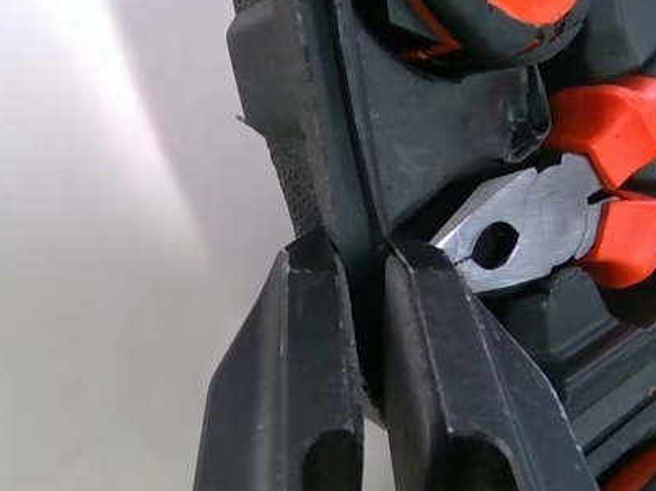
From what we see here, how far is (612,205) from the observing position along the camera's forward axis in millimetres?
117

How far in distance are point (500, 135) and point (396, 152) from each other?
0.074 feet

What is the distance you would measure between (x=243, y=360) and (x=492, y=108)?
64mm

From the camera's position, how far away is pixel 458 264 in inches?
4.10

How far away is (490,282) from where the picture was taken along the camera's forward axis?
10.8cm

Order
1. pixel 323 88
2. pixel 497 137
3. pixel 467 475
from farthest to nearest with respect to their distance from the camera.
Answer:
1. pixel 497 137
2. pixel 323 88
3. pixel 467 475

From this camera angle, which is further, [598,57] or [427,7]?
[598,57]

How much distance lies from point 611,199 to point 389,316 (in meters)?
0.059

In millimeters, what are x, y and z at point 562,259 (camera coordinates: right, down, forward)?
(41, 2, 113)

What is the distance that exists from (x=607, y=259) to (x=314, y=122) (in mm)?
65

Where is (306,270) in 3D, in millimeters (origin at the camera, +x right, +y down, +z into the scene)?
(-3, 3, 83)

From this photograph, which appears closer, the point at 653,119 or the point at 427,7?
the point at 427,7

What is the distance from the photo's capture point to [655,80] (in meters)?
0.118

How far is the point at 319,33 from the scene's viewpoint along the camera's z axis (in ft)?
0.268

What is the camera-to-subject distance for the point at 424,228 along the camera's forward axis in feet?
0.343

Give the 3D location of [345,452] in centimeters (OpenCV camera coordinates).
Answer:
(0.2, 2.0, 6.2)

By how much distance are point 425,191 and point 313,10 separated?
3.6cm

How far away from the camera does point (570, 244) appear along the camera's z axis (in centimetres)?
11.4

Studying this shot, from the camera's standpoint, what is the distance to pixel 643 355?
0.125 metres

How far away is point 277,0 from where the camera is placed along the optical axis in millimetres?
82

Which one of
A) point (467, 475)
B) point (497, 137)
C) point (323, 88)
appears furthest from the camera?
point (497, 137)

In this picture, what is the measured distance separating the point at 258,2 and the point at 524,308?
0.067m

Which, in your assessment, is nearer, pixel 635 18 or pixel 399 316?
pixel 399 316
